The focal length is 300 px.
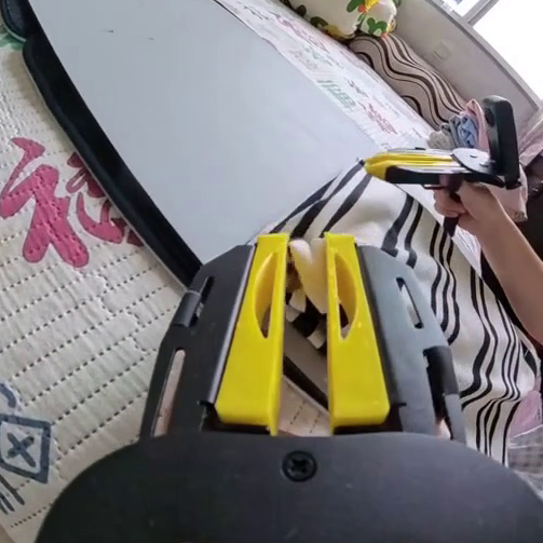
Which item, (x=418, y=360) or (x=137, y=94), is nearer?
(x=418, y=360)

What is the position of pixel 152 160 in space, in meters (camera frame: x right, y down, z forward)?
(-0.087, -0.077, 0.200)

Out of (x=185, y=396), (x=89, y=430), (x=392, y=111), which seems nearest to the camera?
(x=185, y=396)

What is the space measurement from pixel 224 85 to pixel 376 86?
33.54 inches

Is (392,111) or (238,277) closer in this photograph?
(238,277)

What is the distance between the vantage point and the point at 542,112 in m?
1.026

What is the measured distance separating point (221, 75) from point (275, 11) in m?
0.816

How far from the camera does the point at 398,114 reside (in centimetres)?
83.3

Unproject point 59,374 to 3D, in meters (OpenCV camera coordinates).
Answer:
(-0.100, 0.051, 0.122)

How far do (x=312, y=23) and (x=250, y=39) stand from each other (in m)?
1.001

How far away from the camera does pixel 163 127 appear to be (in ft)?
0.726

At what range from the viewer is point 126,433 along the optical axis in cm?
12.4

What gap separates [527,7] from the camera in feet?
2.953

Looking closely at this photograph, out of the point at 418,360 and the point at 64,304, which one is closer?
the point at 418,360

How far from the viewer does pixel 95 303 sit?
148mm

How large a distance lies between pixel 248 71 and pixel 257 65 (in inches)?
1.92

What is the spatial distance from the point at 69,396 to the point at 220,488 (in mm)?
112

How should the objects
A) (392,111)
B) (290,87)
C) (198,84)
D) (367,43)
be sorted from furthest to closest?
(367,43)
(392,111)
(290,87)
(198,84)

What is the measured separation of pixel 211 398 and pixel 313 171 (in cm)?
28.3

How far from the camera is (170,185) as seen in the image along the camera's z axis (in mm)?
198

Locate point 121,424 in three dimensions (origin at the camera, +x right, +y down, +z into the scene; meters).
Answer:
(-0.070, 0.072, 0.125)

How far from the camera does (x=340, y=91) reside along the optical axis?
600 mm

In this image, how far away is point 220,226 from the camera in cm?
20.5
